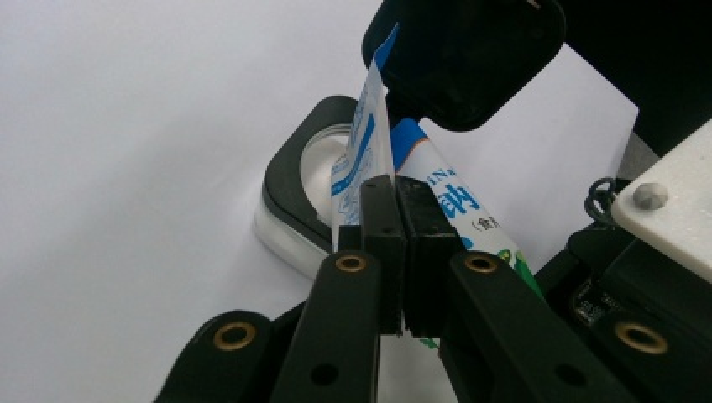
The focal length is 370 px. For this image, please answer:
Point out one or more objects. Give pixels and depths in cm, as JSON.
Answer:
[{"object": "black-rimmed square container", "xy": [289, 180], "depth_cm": 16.4}]

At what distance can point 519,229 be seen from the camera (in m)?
0.30

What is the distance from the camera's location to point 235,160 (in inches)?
9.60

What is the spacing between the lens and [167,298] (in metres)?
0.20

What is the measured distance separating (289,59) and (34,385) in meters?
0.25

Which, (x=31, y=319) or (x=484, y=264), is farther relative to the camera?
(x=31, y=319)

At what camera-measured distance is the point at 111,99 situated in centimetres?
23.0

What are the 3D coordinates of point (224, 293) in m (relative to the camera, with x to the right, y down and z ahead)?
(-0.078, 0.054, 0.215)

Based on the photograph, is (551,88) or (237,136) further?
(551,88)

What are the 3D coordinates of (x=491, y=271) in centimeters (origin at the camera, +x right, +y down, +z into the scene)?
(2.6, 1.4, 7.1)

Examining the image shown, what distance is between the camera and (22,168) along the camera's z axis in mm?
202

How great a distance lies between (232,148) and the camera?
9.68 inches

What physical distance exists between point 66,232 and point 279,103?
0.15 metres

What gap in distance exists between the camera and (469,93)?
0.17 m

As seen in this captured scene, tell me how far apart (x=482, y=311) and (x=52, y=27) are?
306mm

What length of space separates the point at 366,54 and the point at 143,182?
0.15 m

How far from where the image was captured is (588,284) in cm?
12.3

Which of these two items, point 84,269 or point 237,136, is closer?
point 84,269
